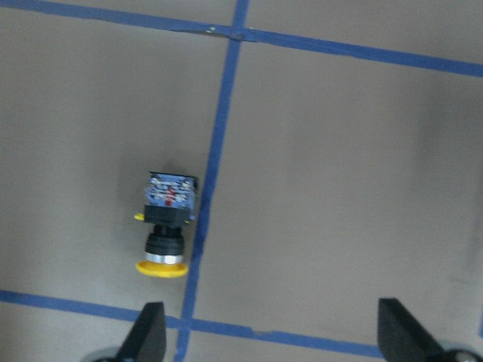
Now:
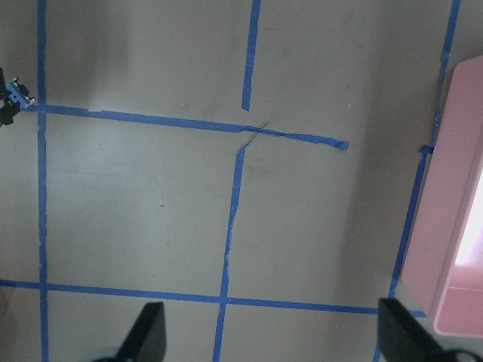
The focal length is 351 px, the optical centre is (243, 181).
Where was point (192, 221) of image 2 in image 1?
out of view
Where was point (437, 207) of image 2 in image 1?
out of view
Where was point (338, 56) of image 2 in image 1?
out of view
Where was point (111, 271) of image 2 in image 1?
out of view
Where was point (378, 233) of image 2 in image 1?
out of view
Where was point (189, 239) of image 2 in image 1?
out of view
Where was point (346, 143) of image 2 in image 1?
out of view
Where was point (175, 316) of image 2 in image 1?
out of view
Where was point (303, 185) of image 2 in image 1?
out of view
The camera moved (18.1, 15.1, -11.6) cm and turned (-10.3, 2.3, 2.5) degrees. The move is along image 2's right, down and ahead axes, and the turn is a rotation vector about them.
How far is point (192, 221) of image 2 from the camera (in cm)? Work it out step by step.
Same point in image 1: out of view, so can't triangulate
Depth by eye ≈ 46.5 cm
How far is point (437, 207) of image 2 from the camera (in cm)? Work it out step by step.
Same point in image 1: out of view, so can't triangulate
Depth by eye ≈ 42.8 cm
